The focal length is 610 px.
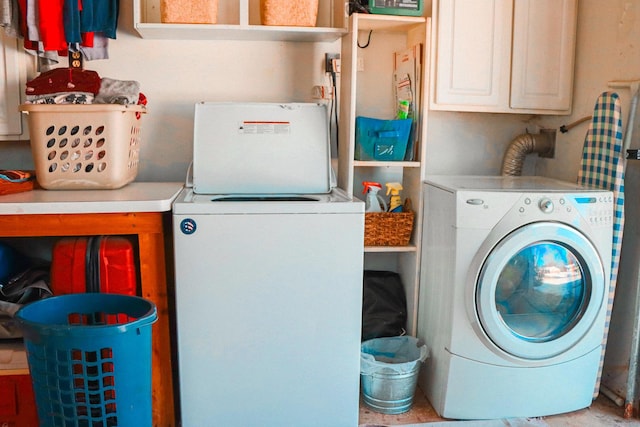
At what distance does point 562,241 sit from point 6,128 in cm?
225

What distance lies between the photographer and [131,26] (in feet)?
8.89

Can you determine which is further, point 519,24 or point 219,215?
point 519,24

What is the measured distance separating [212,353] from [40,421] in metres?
0.58

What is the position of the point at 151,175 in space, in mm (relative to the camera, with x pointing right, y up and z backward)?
(-780, 176, -2842)

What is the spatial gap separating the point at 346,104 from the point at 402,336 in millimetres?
1065

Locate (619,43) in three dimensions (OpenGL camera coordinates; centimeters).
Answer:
(124, 70, -254)

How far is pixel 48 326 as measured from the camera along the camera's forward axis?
1.77 m

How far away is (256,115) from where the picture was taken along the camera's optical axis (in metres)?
2.63

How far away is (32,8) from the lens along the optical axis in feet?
7.87

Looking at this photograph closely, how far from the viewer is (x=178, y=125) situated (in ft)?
9.23

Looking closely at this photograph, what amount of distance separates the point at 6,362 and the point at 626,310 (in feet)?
7.87

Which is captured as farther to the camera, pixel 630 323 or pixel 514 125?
pixel 514 125

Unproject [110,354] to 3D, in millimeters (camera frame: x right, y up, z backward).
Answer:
(-659, -443, -1930)

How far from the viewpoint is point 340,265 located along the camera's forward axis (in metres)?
2.20

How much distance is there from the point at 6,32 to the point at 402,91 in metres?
1.65

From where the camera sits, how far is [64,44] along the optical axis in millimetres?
2447

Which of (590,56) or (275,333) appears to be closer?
(275,333)

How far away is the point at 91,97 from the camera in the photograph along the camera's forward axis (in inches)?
93.4

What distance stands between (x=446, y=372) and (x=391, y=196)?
0.84 metres

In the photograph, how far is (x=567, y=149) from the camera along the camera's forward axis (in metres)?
2.89
